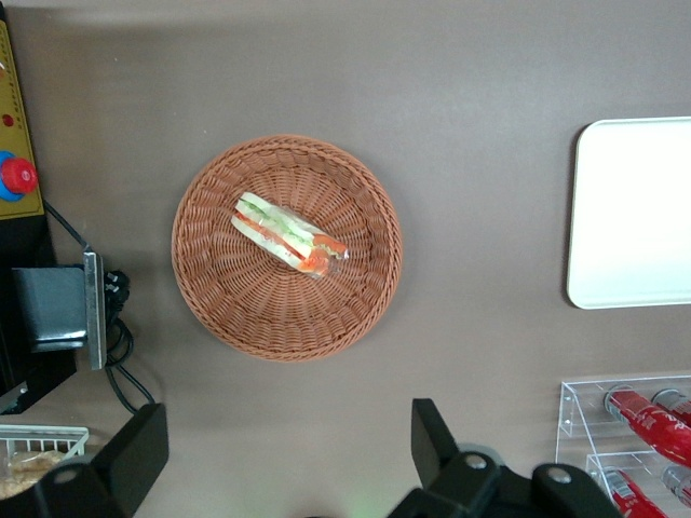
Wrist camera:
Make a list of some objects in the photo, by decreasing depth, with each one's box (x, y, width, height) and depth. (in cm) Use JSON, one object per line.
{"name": "clear plastic organizer", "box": [556, 376, 135, 142], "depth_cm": 65.8}
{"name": "white plastic basket", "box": [0, 425, 89, 34], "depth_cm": 62.7}
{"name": "wrapped sandwich", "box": [0, 450, 65, 50], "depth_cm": 60.8}
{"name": "white tray", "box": [567, 117, 124, 192], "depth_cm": 60.2}
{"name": "brown wicker basket", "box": [172, 135, 230, 227], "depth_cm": 58.6}
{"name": "wrapped sandwich", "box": [231, 192, 117, 85], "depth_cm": 53.4}
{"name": "red soda bottle", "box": [605, 385, 86, 83], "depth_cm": 51.6}
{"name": "red emergency stop button", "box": [0, 158, 38, 36], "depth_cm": 50.3}

